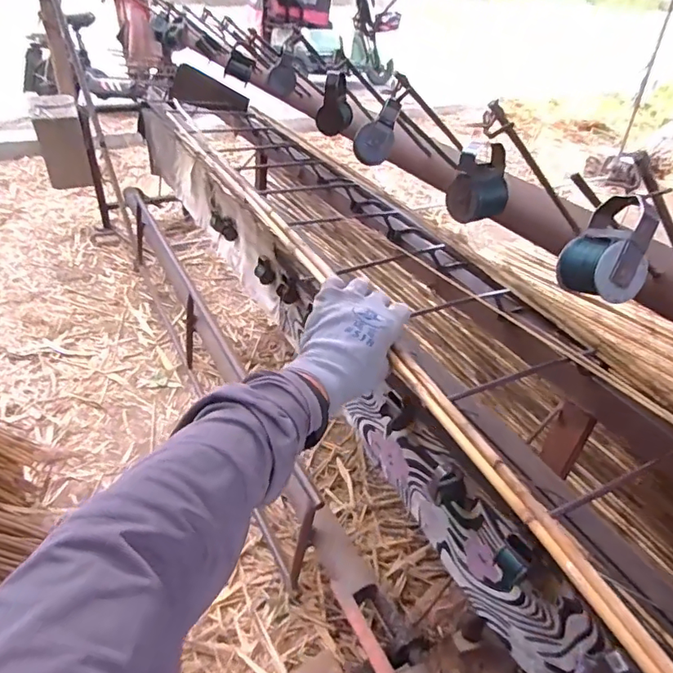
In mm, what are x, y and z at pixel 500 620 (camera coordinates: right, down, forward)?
(266, 461, 817)

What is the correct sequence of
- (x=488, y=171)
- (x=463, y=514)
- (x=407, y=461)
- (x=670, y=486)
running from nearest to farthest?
(x=488, y=171), (x=670, y=486), (x=463, y=514), (x=407, y=461)

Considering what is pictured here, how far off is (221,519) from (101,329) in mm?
2139

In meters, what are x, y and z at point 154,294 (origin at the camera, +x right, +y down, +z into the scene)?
(-0.879, -0.204, 2.436)

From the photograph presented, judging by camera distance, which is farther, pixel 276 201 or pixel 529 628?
pixel 276 201

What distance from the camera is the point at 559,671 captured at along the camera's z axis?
2.406 ft

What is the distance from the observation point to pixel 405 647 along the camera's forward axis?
3.171 feet

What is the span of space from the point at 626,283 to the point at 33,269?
2663 millimetres

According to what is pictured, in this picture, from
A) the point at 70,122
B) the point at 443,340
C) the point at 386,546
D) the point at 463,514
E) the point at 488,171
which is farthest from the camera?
the point at 70,122

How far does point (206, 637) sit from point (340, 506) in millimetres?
520

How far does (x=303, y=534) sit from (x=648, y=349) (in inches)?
77.64

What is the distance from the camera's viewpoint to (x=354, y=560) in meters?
1.07

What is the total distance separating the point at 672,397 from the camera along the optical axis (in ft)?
2.09

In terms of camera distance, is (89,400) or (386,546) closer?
(386,546)

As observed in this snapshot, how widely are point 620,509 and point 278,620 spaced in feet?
2.80

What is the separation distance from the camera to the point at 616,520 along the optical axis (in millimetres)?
922

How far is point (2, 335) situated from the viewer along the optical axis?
6.643 ft

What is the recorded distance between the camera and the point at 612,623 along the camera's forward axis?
29.7 centimetres

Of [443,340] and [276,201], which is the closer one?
[443,340]

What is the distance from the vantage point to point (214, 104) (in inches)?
68.37

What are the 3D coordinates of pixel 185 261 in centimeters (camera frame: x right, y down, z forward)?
(-84.8, -42.0, 283.2)

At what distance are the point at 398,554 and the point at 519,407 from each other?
65.0cm

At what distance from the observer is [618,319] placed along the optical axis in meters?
2.45
